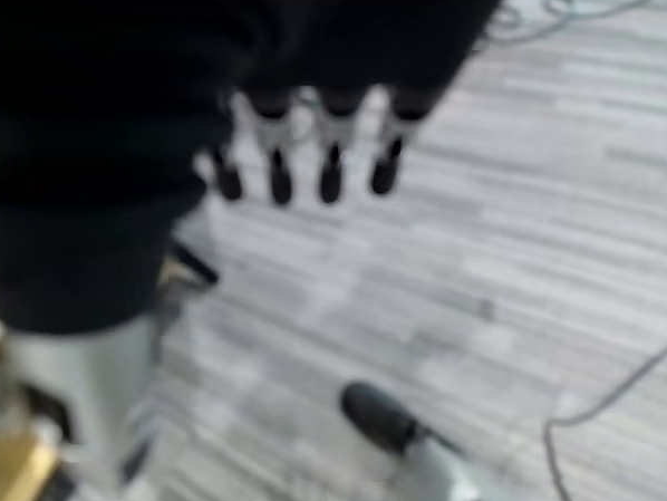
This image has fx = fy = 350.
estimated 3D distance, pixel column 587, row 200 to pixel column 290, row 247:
57.1 centimeters.
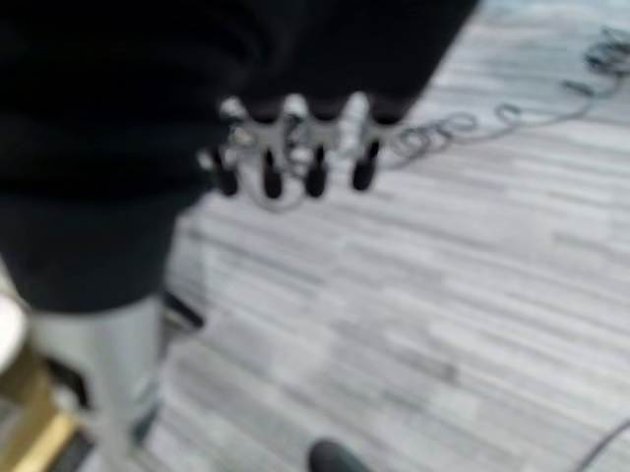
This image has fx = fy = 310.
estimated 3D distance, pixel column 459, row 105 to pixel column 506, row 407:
97.2 centimeters.
